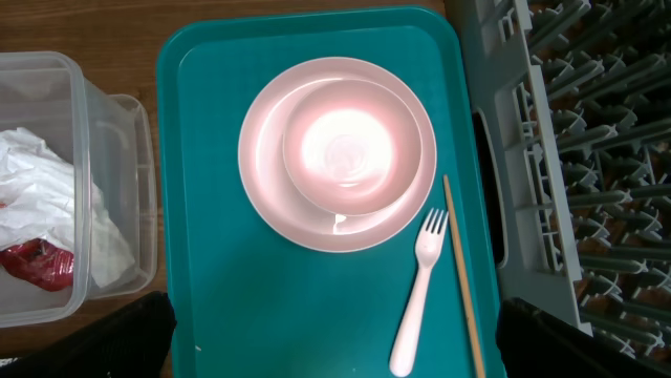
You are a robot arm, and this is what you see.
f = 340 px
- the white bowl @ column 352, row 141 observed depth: 331mm
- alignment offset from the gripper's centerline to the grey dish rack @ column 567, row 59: 228mm to the right, 42mm up
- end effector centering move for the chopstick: 128mm to the right, 194mm down
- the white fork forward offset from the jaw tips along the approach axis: 209mm
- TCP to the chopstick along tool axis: 141mm
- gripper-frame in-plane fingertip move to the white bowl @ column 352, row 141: 16mm to the right, 31mm down
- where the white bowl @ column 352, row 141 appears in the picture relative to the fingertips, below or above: above
